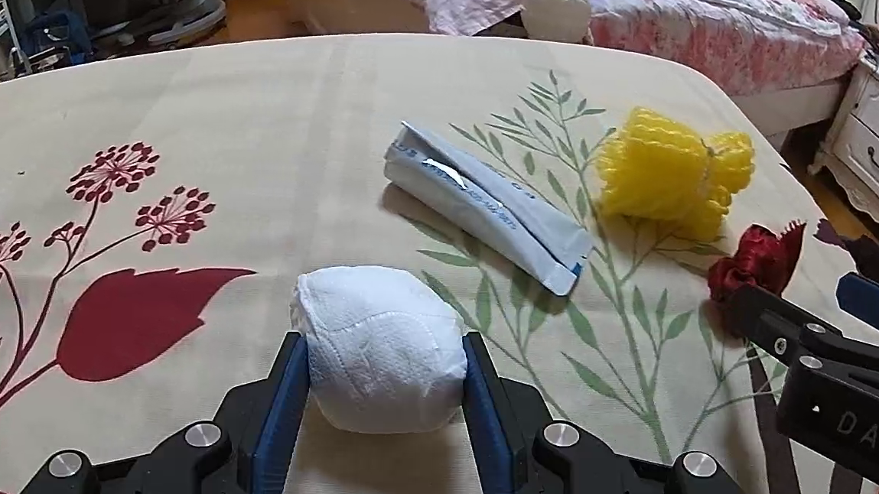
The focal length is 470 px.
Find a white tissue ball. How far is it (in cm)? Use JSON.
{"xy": [385, 345], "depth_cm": 10.8}
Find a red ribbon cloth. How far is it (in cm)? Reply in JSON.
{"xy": [763, 258], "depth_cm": 15.1}
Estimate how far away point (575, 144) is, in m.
0.242
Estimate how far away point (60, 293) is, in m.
0.166
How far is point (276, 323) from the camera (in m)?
0.161
